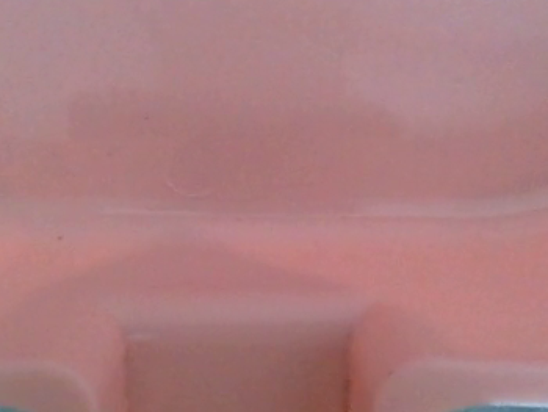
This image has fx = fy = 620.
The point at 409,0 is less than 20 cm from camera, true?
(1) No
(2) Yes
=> (2) Yes
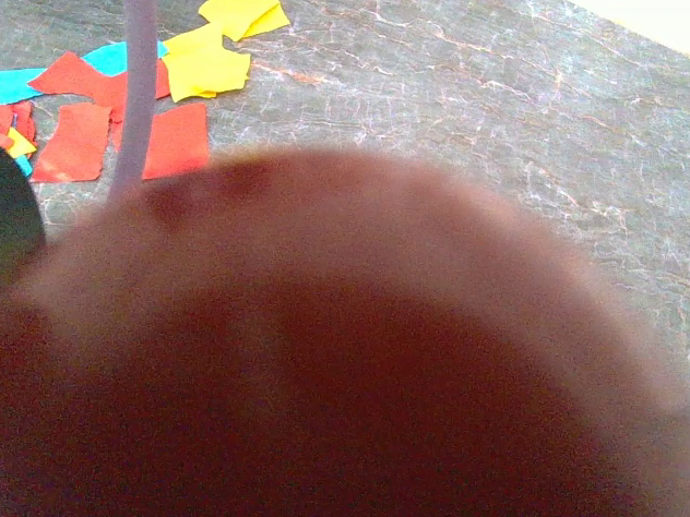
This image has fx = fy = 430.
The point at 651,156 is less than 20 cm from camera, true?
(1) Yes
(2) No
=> (2) No
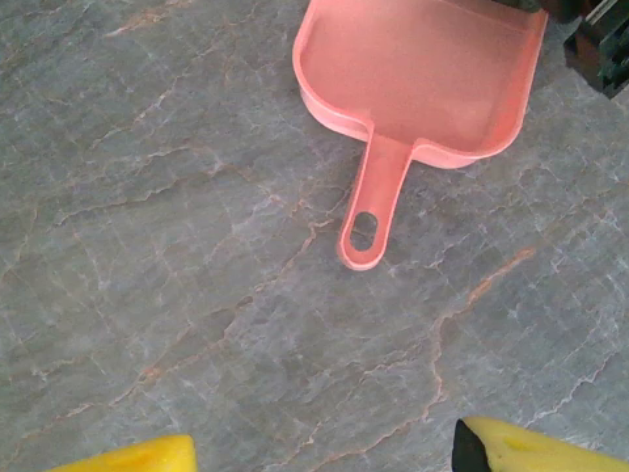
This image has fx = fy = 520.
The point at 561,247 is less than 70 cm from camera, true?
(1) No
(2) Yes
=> (2) Yes
